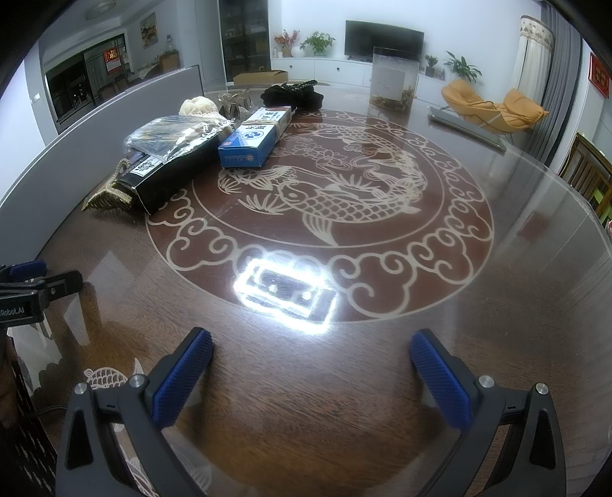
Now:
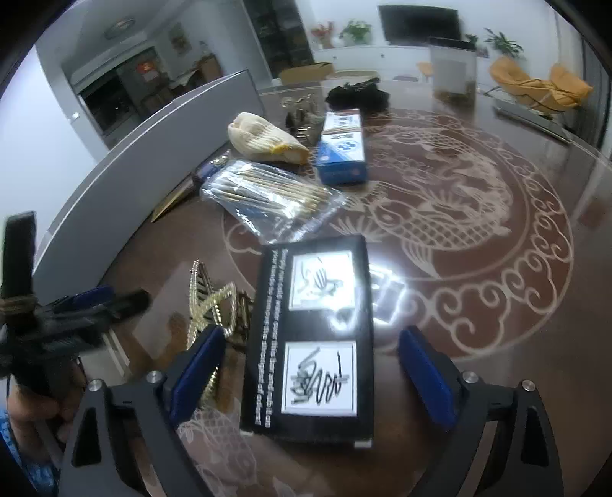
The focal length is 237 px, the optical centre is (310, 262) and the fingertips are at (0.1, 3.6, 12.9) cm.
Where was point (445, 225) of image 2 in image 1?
[349, 203]
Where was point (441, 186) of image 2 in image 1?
[352, 172]
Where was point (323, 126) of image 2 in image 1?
[247, 118]
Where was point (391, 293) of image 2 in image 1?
[285, 257]
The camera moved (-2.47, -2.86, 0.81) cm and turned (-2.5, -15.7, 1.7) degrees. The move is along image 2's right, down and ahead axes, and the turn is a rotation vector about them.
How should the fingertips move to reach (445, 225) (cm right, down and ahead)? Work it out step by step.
Same point in image 1: (349, 203)
Lens distortion: large, but it mostly cancels out here
With the camera's turn undone = (349, 203) rotated by (2.5, 15.7, -1.7) degrees = (420, 184)
Shift in y = 184 - 225 = -41 px
Pixels from centre = 184 - 262 = -78 px
Depth = (focal length * move down - pixels from centre * move ahead) / shift = (237 * (-2.86) - (-78) * 0.81) / (-41) = (-677.82 - (-63.18)) / (-41) = -614.64 / (-41) = 15.0 cm
Right of the camera ~ 9.8 cm
Down from the camera ~ -2.7 cm
From the fingertips = (right, down, depth) - fingertips = (9.8, -2.7, 15.0) - (0.1, 3.6, 12.9) = (9.7, -6.3, 2.1) cm
Between the fingers? no
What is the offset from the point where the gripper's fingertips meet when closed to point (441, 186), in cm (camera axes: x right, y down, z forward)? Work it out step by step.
Same point in image 1: (352, 172)
Lens distortion: too large to triangulate
Estimated depth ~ 17.9 cm
Right of the camera ~ 11.6 cm
Down from the camera ~ -6.7 cm
From the fingertips = (right, down, depth) - fingertips = (11.6, -6.7, 17.9) - (0.1, 3.6, 12.9) = (11.5, -10.3, 5.0) cm
Between the fingers? no
